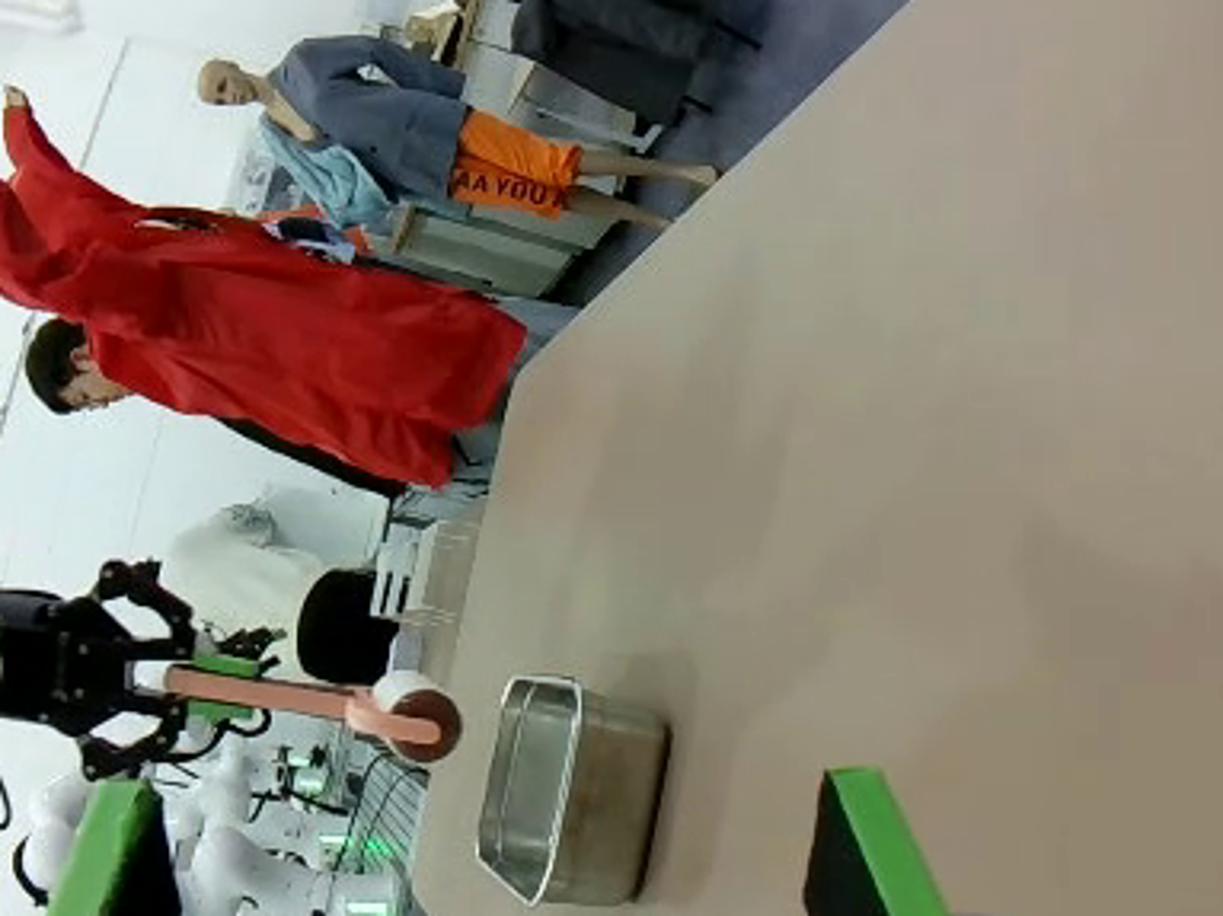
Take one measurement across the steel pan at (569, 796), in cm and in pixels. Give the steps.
Physical span ≈ 11.3 cm
Edge pixels: (553, 902), (591, 692)
Span in the image = √((591 - 553)² + (902 - 692)²) = 213 px
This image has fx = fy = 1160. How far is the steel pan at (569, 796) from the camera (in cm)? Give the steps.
Distance from the camera = focal length × physical span / span in the image = 1160 × 11.3 / 213 = 61.5 cm
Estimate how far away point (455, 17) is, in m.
3.526
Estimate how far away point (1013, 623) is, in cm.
35.0
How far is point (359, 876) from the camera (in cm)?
236.1
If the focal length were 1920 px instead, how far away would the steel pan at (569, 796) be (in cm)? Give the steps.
Distance from the camera = focal length × physical span / span in the image = 1920 × 11.3 / 213 = 101.9 cm
